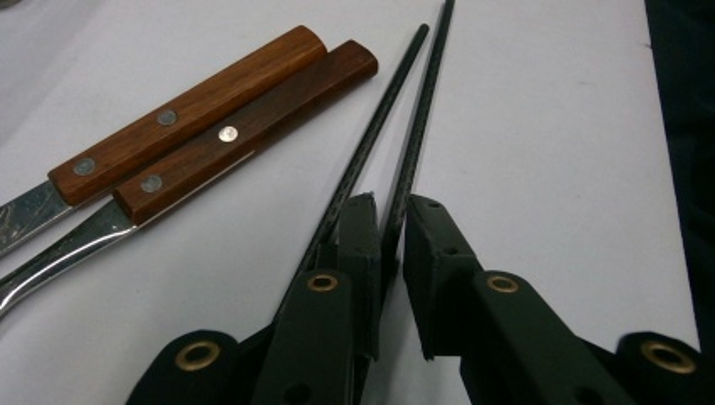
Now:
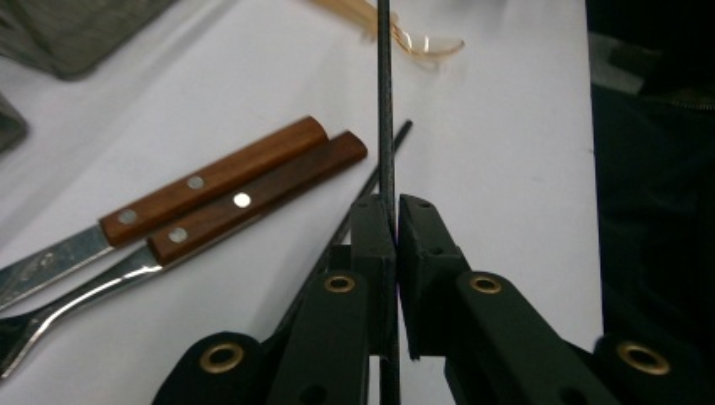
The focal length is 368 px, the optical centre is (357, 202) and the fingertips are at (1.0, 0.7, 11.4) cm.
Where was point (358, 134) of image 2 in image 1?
[364, 42]
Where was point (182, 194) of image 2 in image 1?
[151, 133]
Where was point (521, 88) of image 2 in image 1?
out of view
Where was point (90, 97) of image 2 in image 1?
[24, 27]
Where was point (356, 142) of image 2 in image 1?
[363, 52]
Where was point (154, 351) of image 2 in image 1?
[140, 328]
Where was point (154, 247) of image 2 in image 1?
[123, 202]
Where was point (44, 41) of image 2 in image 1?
out of view
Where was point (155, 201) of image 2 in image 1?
[118, 145]
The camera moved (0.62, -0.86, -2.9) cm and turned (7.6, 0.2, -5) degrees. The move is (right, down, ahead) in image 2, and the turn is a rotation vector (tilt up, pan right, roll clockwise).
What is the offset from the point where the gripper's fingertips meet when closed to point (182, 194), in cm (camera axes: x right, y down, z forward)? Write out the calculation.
Same point in image 1: (151, 133)
Lens distortion: small
Without the rotation = (151, 133) rotated by (-7.6, -0.2, 5) degrees = (158, 165)
Disparity in y = 165 - 194 = -29 px
Pixels from centre = 165 - 202 = -37 px
Depth = (focal length * move down - pixels from centre * move ahead) / disparity = (368 * (-0.86) - (-37) * (-2.9)) / (-29) = (-316.48 - 107.3) / (-29) = -423.78 / (-29) = 14.6 cm
Right of the camera = (x - centre x) * depth / focal length = (182 - 357) * 14.6 / 368 = -6.9 cm
Down from the camera = (y - centre y) * depth / focal length = (194 - 202) * 14.6 / 368 = -0.3 cm
Offset = (right, down, depth) - fingertips = (-6.9, -0.3, 14.6) - (1.0, 0.7, 11.4) = (-7.9, -1.0, 3.2) cm
Would closing now pinch that exact spot? no
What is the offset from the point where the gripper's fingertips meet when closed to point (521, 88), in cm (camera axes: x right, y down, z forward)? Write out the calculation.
Same point in image 1: out of view, so can't triangulate
Depth ≈ 22.3 cm
Right of the camera ≈ 10.1 cm
Down from the camera ≈ -7.0 cm
Offset = (right, down, depth) - fingertips = (10.1, -7.0, 22.3) - (1.0, 0.7, 11.4) = (9.1, -7.7, 10.9) cm
Would closing now pinch that exact spot? no
